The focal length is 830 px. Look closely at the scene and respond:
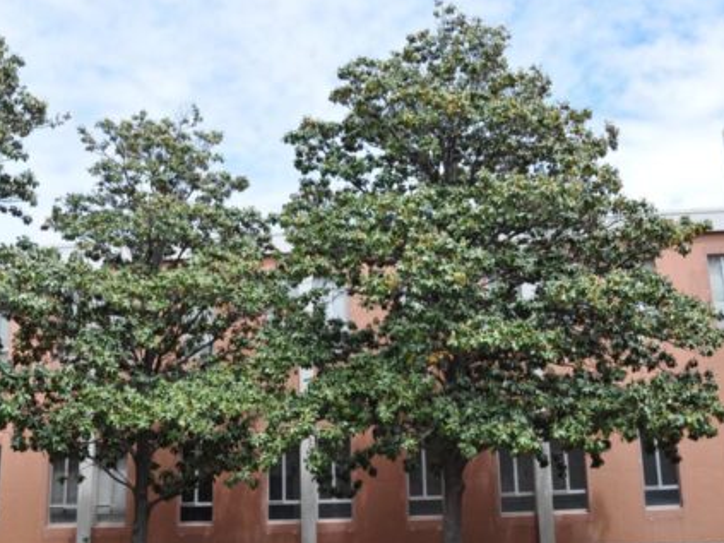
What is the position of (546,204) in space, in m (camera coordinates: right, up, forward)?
(2.87, 1.04, 12.91)

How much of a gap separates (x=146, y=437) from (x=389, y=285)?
5647 millimetres

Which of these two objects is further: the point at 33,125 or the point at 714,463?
the point at 714,463

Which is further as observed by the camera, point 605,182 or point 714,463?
point 714,463

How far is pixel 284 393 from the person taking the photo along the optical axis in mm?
13491

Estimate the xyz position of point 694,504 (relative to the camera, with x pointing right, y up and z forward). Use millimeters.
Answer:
(6885, -4825, 17107)

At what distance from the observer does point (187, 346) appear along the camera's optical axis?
15281 millimetres

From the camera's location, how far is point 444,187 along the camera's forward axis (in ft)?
45.2

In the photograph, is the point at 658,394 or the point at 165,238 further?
the point at 165,238

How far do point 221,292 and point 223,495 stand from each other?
6.15 m

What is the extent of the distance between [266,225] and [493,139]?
15.0 ft

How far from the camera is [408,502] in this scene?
17.7 m

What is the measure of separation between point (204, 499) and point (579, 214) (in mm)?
10379

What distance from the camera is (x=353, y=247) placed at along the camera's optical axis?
13.1 m

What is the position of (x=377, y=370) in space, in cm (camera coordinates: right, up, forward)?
(23, -149, 1244)

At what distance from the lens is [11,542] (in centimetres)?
1846

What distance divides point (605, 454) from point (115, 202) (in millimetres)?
11062

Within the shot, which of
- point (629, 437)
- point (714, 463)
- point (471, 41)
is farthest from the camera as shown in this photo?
point (714, 463)

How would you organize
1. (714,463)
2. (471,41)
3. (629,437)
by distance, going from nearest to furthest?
(629,437), (471,41), (714,463)

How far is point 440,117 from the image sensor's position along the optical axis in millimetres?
13884

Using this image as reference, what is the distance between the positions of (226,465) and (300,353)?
2505mm

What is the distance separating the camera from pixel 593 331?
13.4 m

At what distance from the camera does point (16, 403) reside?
11.7 metres
